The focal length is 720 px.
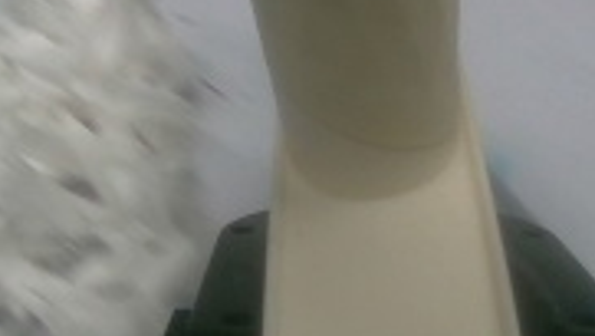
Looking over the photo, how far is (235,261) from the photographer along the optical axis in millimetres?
93

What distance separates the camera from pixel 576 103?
206 mm

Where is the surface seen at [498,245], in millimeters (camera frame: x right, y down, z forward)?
(25, 9, 86)

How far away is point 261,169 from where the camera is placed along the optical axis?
186 mm

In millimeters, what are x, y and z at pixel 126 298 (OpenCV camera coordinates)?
(-38, 29, 160)

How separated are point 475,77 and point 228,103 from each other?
0.236 ft

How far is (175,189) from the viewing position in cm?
18.1

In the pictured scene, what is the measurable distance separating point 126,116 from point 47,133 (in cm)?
2.0

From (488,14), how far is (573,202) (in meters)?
0.073

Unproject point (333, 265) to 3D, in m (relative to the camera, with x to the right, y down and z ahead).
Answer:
(0.004, 0.012, 0.085)

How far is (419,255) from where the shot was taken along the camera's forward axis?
0.085 m

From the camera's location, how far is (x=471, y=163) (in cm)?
9.5

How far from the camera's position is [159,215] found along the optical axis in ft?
0.574

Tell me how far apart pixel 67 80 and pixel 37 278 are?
63mm

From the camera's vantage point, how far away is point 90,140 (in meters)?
0.188

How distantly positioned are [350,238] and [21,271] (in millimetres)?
104

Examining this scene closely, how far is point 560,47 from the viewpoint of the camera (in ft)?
0.722
